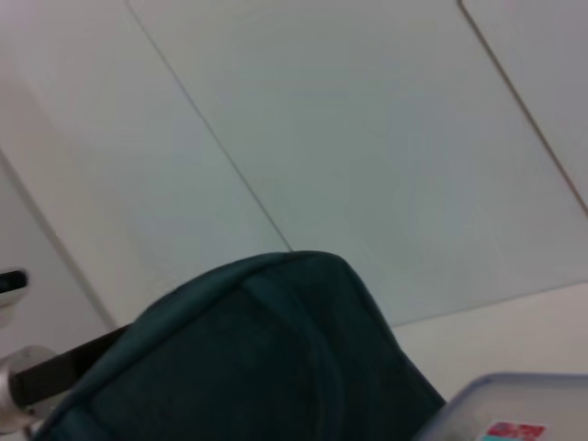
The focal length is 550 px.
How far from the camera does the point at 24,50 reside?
38.24 inches

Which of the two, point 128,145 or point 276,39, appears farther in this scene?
point 128,145

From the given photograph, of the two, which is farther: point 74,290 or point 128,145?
point 74,290

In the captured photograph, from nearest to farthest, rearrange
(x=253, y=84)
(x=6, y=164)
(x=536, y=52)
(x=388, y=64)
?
(x=536, y=52)
(x=388, y=64)
(x=253, y=84)
(x=6, y=164)

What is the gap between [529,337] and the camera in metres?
0.513

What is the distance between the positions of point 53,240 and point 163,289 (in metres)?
0.422

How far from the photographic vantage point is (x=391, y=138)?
58.7cm

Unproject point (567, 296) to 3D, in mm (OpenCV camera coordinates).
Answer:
(249, 69, 524)

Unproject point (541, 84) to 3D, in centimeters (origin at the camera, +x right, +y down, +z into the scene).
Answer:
(20.1, -11.6, 46.8)

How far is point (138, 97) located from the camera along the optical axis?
2.709 feet

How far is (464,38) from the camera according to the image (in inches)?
19.30

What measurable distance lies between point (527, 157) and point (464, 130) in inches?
2.47

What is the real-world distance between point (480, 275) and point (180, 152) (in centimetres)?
46.5

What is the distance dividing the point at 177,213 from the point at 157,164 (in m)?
0.087

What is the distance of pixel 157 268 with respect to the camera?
106.8 centimetres

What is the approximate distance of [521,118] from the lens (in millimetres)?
493

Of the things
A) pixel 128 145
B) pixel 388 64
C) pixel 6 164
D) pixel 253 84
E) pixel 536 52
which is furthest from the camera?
pixel 6 164

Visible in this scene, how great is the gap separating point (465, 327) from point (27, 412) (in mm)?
428

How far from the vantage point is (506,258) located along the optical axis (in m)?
0.570

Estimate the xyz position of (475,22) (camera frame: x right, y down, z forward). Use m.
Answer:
(0.149, -0.171, 0.479)

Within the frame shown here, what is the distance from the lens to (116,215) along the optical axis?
106.6 cm

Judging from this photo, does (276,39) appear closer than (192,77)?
Yes

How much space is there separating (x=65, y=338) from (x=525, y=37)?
3.976ft
